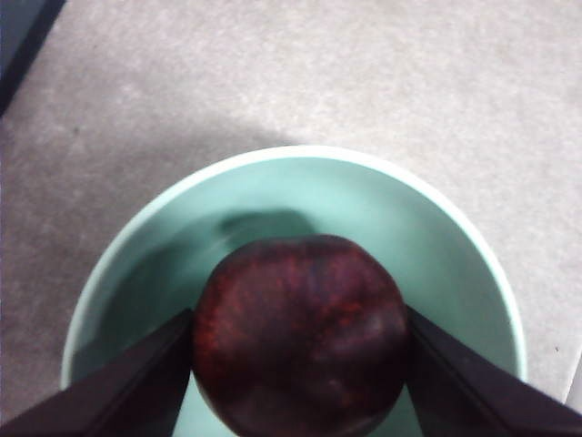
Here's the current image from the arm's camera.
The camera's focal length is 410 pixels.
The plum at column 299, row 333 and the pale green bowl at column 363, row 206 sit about 5.9 cm from each other.
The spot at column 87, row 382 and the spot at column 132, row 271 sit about 4.3 cm from each other.
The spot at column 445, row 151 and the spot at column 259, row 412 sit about 13.2 cm from each other.
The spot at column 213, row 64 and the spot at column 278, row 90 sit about 2.9 cm from each other.
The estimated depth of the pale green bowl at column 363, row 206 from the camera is 14.1 cm.
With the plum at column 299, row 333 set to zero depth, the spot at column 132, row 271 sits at 2.6 cm.
